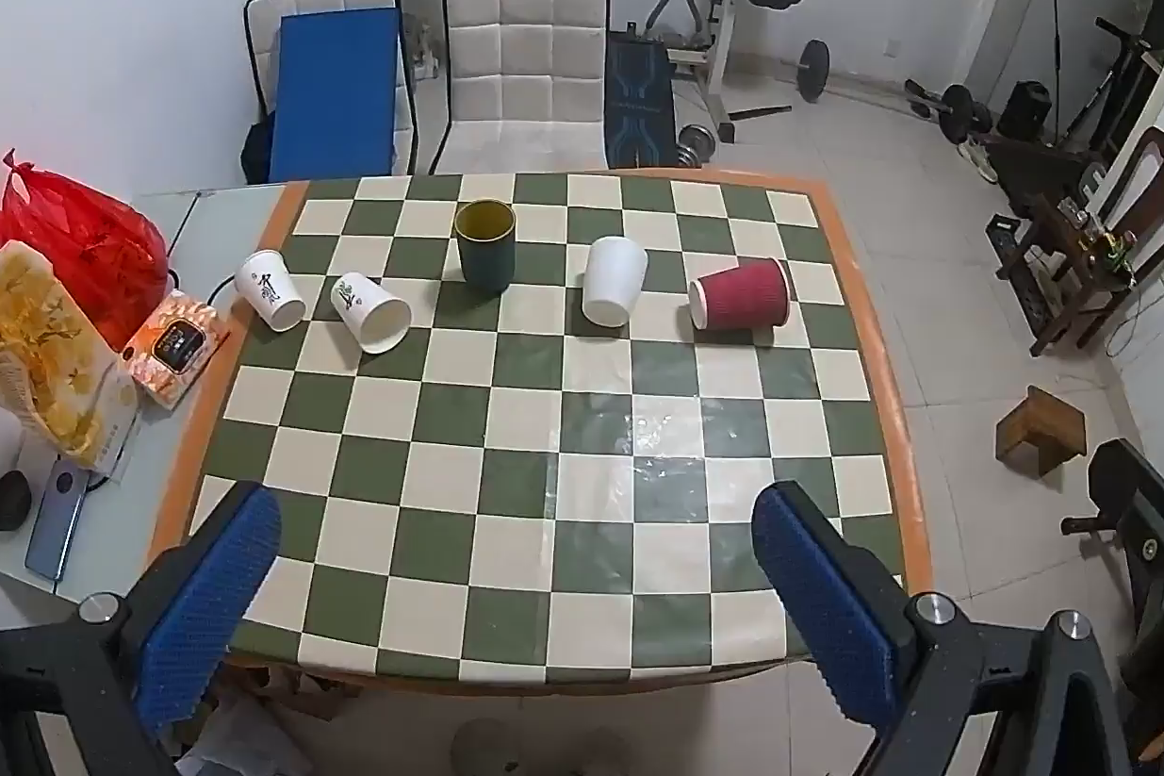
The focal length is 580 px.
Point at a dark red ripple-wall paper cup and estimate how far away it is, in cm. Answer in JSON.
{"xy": [746, 294], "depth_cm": 64.5}
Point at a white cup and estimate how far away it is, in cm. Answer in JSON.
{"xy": [615, 260], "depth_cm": 67.6}
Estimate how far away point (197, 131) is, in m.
1.095
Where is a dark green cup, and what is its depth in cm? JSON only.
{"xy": [485, 222], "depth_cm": 69.6}
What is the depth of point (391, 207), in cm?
84.2
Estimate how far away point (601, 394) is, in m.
0.650
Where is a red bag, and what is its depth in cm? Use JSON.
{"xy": [103, 248], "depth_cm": 63.2}
